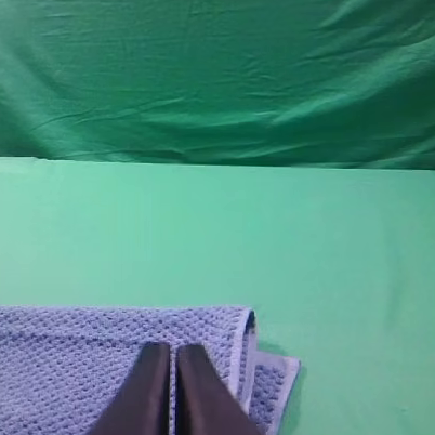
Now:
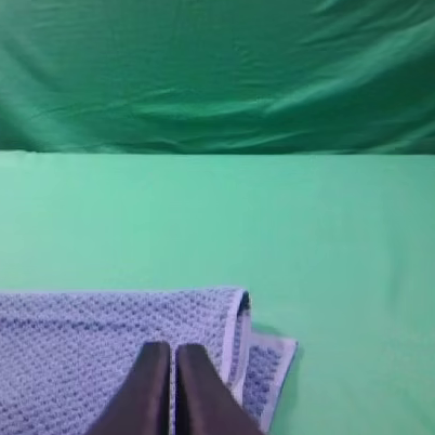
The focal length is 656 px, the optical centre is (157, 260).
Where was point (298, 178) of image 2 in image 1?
[302, 191]
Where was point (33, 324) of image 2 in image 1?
[49, 339]
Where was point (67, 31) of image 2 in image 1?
[78, 41]
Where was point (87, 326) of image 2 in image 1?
[101, 342]
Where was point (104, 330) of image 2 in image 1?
[117, 347]
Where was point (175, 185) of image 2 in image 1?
[184, 197]
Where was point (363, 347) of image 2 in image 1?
[362, 368]
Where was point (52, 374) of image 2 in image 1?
[69, 391]
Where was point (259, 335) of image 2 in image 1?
[264, 354]
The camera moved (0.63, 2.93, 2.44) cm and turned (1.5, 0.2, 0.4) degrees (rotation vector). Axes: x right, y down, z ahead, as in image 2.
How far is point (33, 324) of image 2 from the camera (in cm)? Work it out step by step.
In image 1: (49, 339)
Lens distortion: small
With the camera's turn undone = (49, 339) rotated by (-1.5, -0.2, -0.4) degrees = (47, 357)
Shift in y = 357 - 324 = 33 px
Pixels from centre = 357 - 260 = 97 px
Depth = (focal length * move down - pixels from centre * move ahead) / shift = (656 * 2.93 - 97 * 2.44) / 33 = (1922.08 - 236.68) / 33 = 1685.4 / 33 = 51.1 cm
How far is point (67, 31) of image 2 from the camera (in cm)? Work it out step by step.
In image 1: (78, 41)
Lens distortion: small
With the camera's turn undone = (78, 41) rotated by (-1.5, -0.2, -0.4) degrees = (75, 60)
Shift in y = 60 - 31 = 29 px
Pixels from centre = 60 - 260 = -200 px
Depth = (focal length * move down - pixels from centre * move ahead) / shift = (656 * 2.93 - (-200) * 2.44) / 29 = (1922.08 - (-488)) / 29 = 2410.08 / 29 = 83.1 cm
